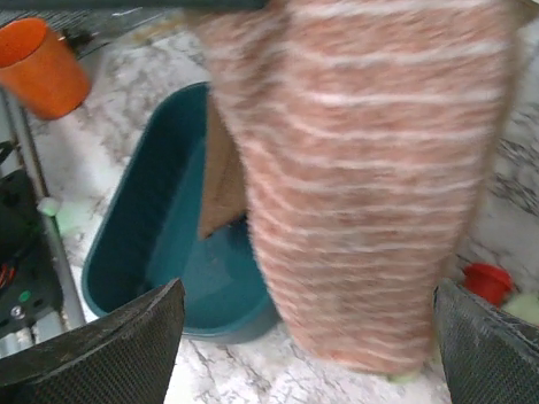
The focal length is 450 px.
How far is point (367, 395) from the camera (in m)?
0.33
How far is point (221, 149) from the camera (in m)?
0.38
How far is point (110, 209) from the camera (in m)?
0.38
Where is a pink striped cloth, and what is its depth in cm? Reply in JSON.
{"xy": [362, 92], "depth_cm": 13.9}
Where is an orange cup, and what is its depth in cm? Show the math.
Pixel: (20, 67)
Edge pixels: (11, 91), (63, 43)
Size in the image = sqrt((63 - 11)^2 + (91 - 43)^2) = 71 px
True size: about 8.0 cm
Depth = focal length * true size / size in the image = 450 * 8.0 / 71 = 50.7 cm
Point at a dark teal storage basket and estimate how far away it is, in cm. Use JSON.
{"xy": [147, 245], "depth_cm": 42.0}
